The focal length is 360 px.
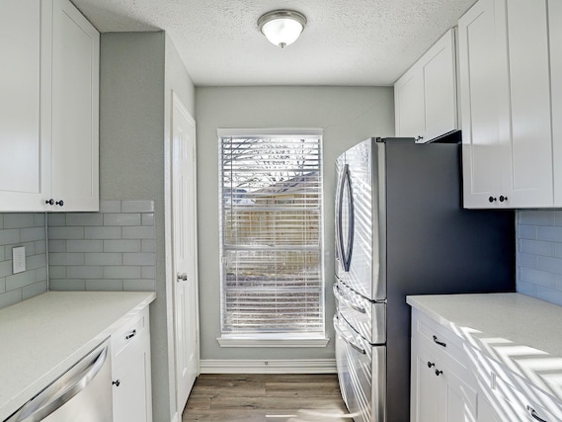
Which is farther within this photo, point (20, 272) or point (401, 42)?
point (401, 42)

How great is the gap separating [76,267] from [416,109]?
2.43 metres

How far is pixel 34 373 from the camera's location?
103 centimetres

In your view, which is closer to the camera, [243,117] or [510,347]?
[510,347]

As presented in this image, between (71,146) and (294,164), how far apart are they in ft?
5.50

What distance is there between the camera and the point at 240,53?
2387mm

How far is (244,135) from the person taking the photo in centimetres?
300

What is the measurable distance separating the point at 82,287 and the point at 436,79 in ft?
8.10

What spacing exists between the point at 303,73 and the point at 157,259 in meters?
1.73

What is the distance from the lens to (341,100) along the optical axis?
2.99 metres

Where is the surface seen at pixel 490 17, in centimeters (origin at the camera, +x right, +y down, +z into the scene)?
(98, -91, 163)

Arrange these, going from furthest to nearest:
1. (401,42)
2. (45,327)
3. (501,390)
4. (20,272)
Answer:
(401,42) → (20,272) → (45,327) → (501,390)

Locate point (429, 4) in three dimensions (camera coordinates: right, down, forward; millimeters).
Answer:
(763, -1062, 1802)

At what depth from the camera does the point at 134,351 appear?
181cm

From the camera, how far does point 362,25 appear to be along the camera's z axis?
6.59 ft

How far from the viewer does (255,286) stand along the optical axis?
303cm

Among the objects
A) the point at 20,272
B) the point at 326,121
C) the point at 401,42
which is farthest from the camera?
the point at 326,121

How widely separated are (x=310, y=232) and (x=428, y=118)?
1280mm

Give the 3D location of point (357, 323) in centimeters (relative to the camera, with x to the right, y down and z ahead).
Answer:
(46, 67, 211)

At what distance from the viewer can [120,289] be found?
2.08m

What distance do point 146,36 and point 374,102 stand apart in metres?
1.81

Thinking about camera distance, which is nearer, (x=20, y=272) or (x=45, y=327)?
(x=45, y=327)

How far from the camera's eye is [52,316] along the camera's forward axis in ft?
5.17
